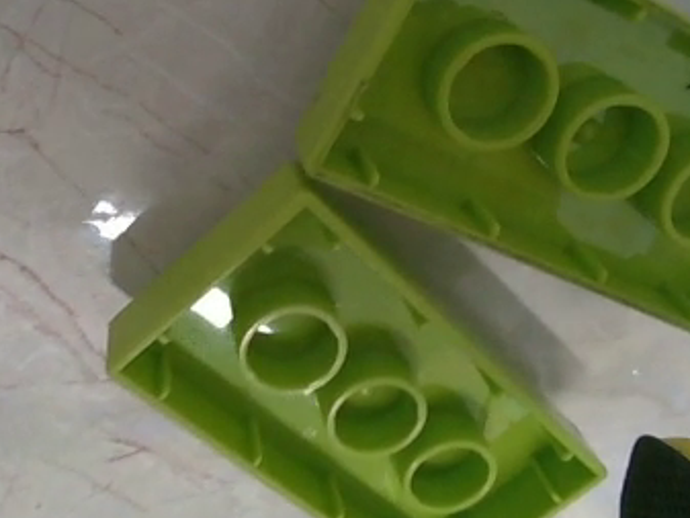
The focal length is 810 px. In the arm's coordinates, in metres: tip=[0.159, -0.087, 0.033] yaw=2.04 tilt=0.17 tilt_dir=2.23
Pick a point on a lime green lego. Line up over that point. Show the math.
Lime green lego: at (514, 99)
Where the gripper would land: (245, 432)
Offset right in the image ≈ 0.031 m
Offset up in the image ≈ 0.041 m
Image right, in the arm's axes = (cos(yaw), sin(yaw)) = (cos(2.04), sin(2.04)) = (-0.452, 0.892)
Image up, in the arm's axes = (-sin(yaw), cos(yaw)) = (-0.892, -0.452)
Move = offset right × image right + offset up × image up = 0.031 × (-0.452, 0.892) + 0.041 × (-0.892, -0.452) = (-0.051, 0.009) m
Goal = tip + move = (0.159, -0.087) + (-0.051, 0.009) = (0.108, -0.078) m
Length of the move = √((-0.051)² + 0.009²) = 0.052 m
Lined up already (within 0.02 m)? 0.052 ≥ 0.02, so no
